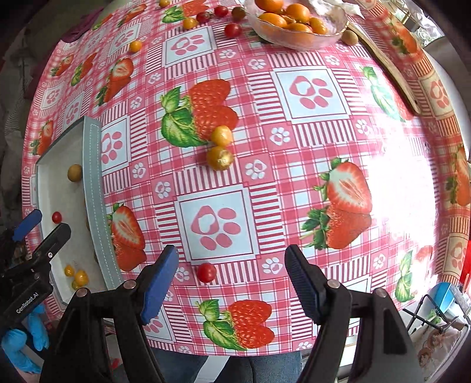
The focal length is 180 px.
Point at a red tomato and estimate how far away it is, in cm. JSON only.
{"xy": [206, 273], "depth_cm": 16.1}
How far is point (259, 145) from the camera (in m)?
0.165
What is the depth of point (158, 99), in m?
0.181
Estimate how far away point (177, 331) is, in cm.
18.8
